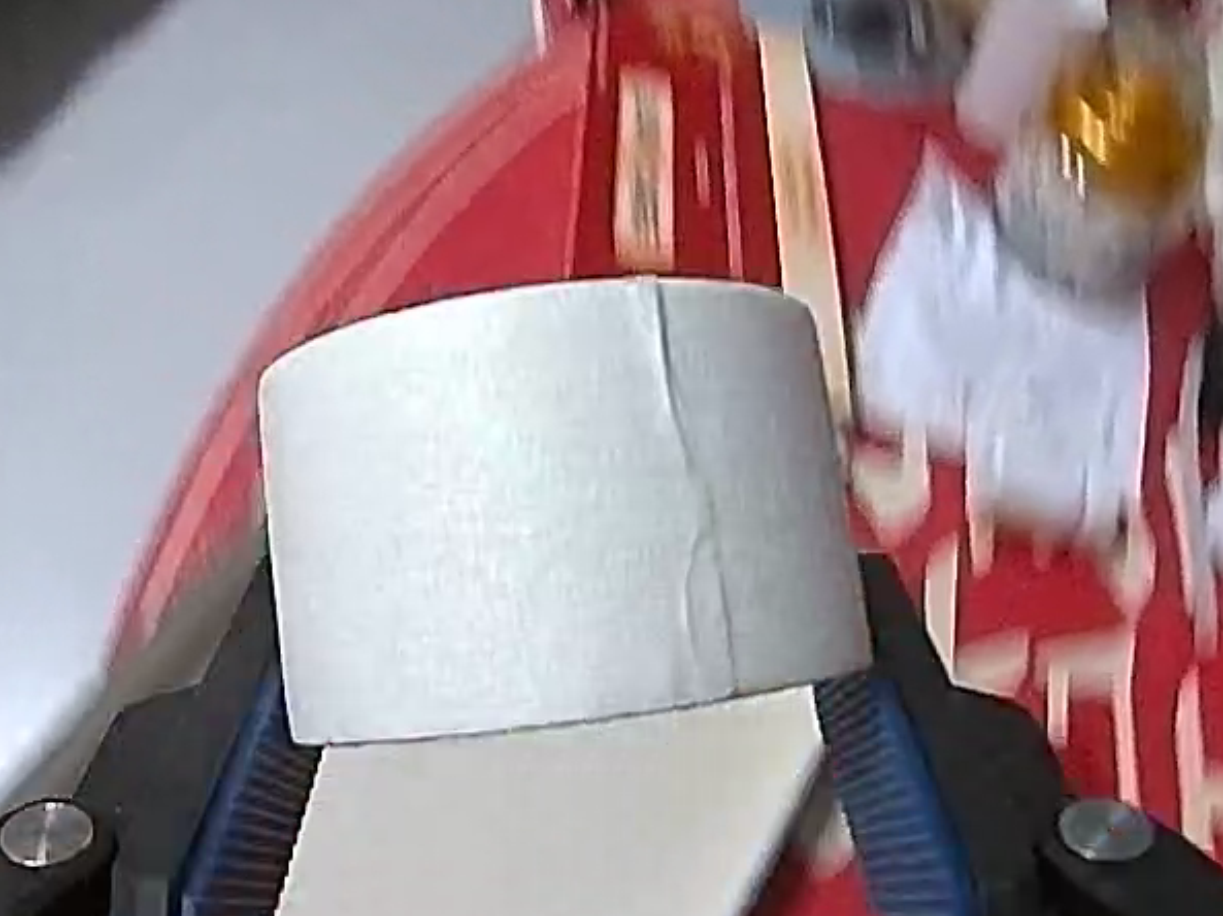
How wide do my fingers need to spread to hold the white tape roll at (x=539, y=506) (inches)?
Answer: 1.1 inches.
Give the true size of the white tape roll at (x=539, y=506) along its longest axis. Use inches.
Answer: 1.7 inches.
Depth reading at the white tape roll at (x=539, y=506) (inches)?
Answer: 3.2 inches.
